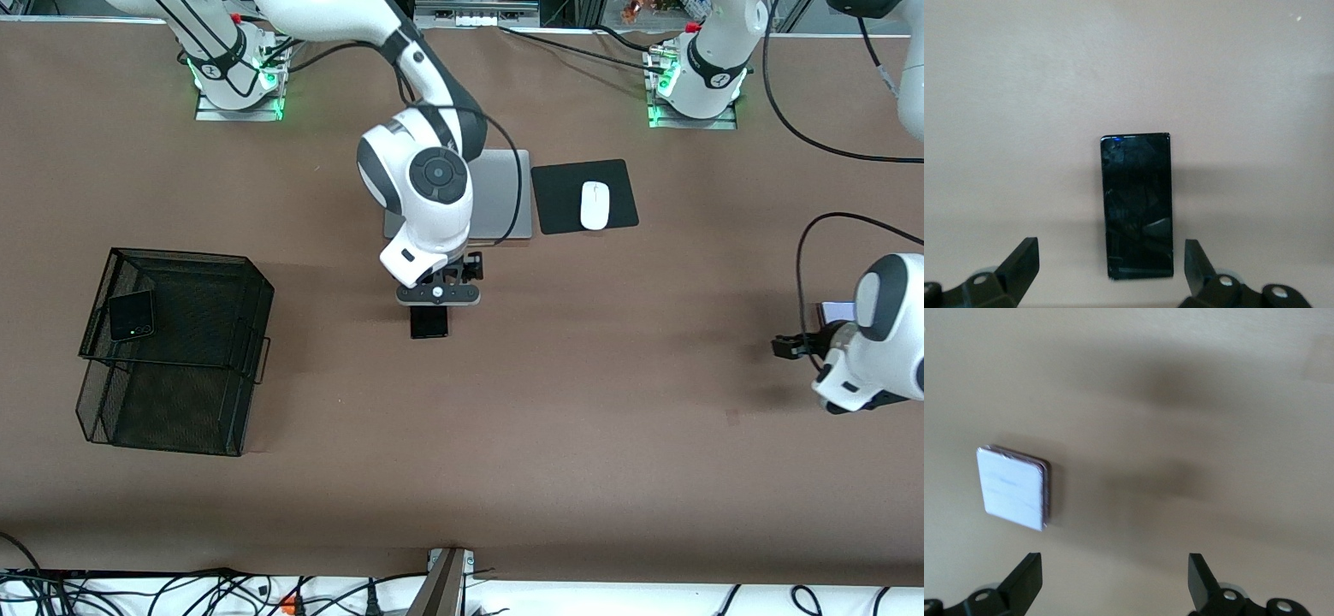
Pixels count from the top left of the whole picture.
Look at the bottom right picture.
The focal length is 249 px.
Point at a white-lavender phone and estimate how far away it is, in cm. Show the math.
Position in the image: (1014, 488)
Edges: (979, 476), (1049, 497)
Span in pixels = √((1049 - 979)² + (497 - 476)²) = 73 px
True span ≈ 7.8 cm
Depth = focal length · true span / span in pixels = 249 · 7.8 / 73 = 26.6 cm
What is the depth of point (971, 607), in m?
0.097
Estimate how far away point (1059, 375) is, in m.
0.211
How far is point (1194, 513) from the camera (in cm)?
24.5
